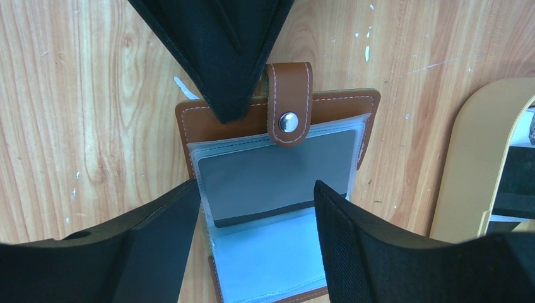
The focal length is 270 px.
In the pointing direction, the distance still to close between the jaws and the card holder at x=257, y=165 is 0.6 centimeters.
